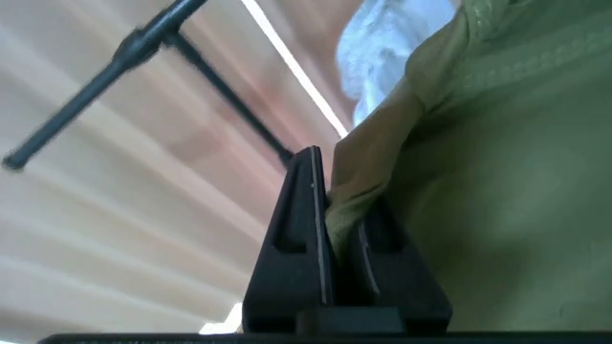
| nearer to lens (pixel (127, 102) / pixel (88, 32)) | Pixel (88, 32) |
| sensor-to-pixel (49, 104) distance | 63.0 centimeters |
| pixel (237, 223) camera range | 96.3 centimeters |
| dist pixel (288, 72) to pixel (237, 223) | 49.0 centimeters |
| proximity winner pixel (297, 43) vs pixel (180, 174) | Pixel (297, 43) |
